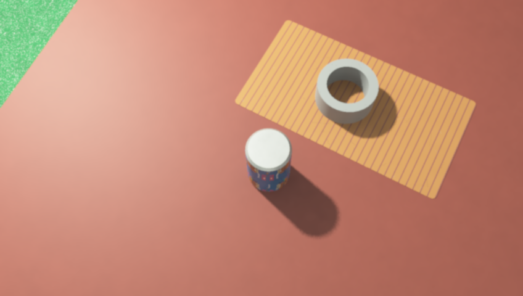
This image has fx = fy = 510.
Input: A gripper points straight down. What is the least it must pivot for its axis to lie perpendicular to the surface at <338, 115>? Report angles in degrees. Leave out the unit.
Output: 90
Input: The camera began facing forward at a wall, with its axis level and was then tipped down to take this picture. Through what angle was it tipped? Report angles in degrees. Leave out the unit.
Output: 67
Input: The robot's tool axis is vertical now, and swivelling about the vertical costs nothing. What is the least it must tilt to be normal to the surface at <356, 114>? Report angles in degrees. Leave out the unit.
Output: 90
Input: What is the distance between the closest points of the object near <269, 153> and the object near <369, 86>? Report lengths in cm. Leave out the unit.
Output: 11.4
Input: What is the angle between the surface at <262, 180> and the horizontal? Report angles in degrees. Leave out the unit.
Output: 90
